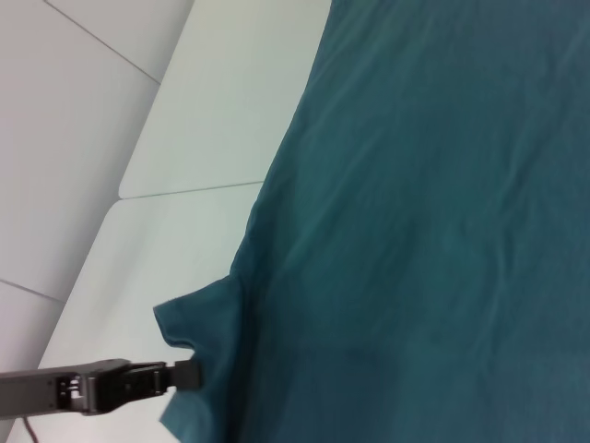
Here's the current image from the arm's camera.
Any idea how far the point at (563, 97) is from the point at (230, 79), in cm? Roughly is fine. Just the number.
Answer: 47
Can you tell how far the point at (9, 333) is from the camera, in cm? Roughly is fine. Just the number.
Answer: 79
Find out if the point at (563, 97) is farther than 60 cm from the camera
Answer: No
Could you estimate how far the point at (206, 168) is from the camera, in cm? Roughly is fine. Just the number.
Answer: 70
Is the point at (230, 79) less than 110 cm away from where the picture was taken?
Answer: Yes
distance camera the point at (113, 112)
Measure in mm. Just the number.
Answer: 886
